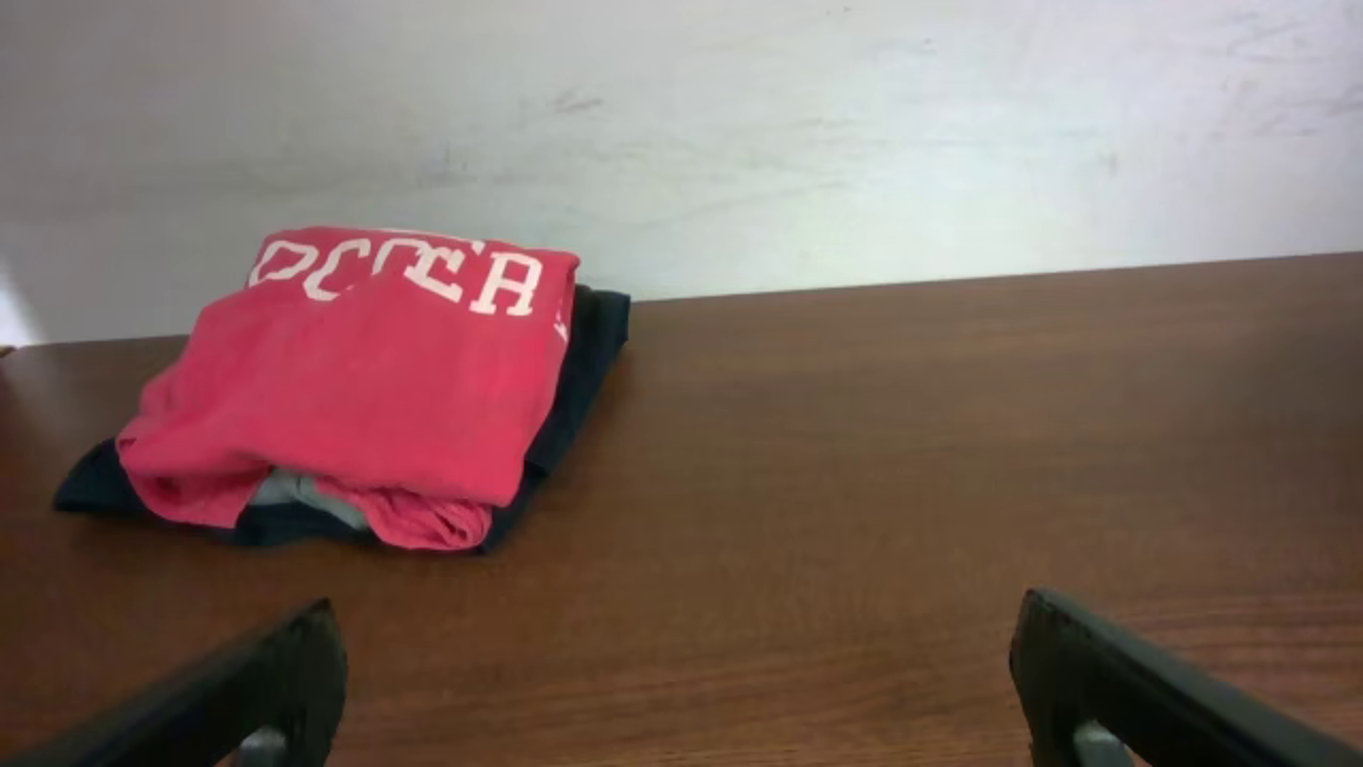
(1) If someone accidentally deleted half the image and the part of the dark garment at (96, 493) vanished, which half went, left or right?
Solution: left
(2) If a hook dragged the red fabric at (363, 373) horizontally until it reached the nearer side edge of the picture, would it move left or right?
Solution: left
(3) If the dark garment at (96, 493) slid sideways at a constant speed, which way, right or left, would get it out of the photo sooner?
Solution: left
